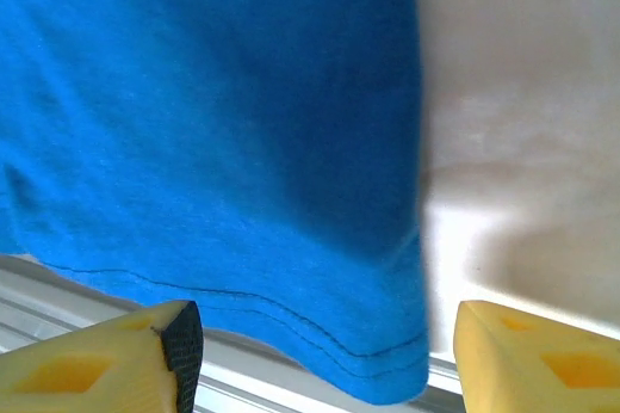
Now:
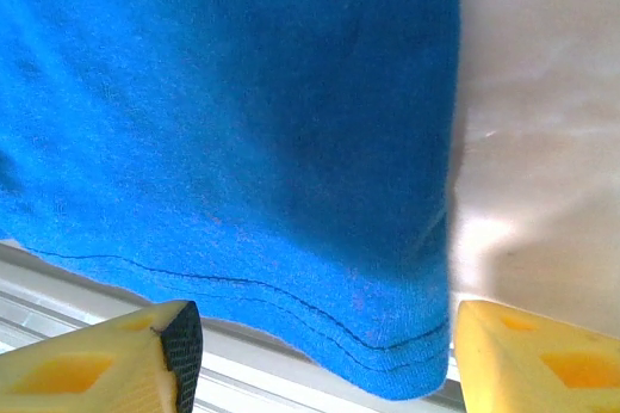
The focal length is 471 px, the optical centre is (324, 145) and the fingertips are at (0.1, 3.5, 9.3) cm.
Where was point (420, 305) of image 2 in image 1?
[398, 317]
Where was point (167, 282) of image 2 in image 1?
[171, 294]
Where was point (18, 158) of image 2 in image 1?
[36, 180]
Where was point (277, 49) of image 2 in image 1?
[266, 87]
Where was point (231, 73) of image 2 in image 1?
[226, 107]
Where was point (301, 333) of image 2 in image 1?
[293, 342]
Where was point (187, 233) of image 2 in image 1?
[189, 249]
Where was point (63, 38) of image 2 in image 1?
[78, 75]
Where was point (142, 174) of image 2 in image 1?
[148, 196]
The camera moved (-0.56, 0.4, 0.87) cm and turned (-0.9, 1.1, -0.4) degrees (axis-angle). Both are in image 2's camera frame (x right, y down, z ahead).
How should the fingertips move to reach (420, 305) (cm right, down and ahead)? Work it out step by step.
Same point in image 1: (398, 317)
Lens distortion: small
Without the rotation = (398, 317) rotated by (0.9, -1.1, 0.4) degrees = (387, 309)
Shift in x = 387 - 420 = -33 px
Pixels from centre = 387 - 324 = 63 px
Depth = (focal length × move right - pixels from centre × move ahead) / shift = (471 × (-0.56) - 63 × 0.87) / (-33) = (-263.76 - 54.81) / (-33) = -318.57 / (-33) = 9.7 cm
Right of the camera = (x - centre x) × depth / focal length = (420 - 324) × 9.7 / 471 = 2.0 cm
Down from the camera = (y - centre y) × depth / focal length = (305 - 145) × 9.7 / 471 = 3.3 cm
From the fingertips = (right, down, depth) - fingertips = (2.0, 3.3, 9.7) - (0.1, 3.5, 9.3) = (1.9, -0.2, 0.4) cm
If I closed now, would that point be between the fingertips? yes
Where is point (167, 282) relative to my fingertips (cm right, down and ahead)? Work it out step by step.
Same point in image 1: (171, 294)
Lens distortion: small
Without the rotation = (171, 294) rotated by (0.9, -1.1, 0.4) degrees = (161, 286)
Shift in x = 161 - 167 = -6 px, too small to triangulate
Depth ≈ 12.4 cm
Right of the camera = (x - centre x) × depth / focal length = (167 - 324) × 12.4 / 471 = -4.1 cm
Down from the camera = (y - centre y) × depth / focal length = (282 - 145) × 12.4 / 471 = 3.6 cm
From the fingertips = (right, down, depth) - fingertips = (-4.1, 3.6, 12.4) - (0.1, 3.5, 9.3) = (-4.2, 0.1, 3.1) cm
If I closed now, would that point be between the fingertips? no
